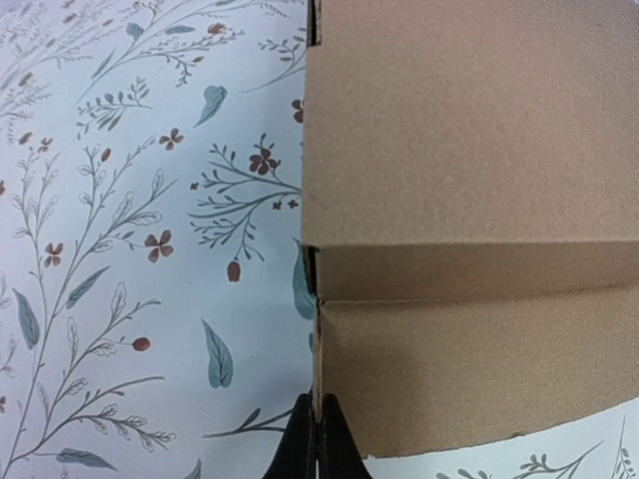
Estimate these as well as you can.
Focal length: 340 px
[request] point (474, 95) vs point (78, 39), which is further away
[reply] point (78, 39)
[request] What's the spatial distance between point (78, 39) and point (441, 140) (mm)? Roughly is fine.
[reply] 274
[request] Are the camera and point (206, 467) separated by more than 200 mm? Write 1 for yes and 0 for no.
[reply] 0
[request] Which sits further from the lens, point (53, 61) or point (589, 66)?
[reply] point (53, 61)
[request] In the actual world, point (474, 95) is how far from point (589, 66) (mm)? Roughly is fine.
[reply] 65
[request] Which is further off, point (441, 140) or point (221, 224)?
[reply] point (221, 224)
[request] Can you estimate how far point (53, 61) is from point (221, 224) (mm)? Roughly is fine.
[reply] 212
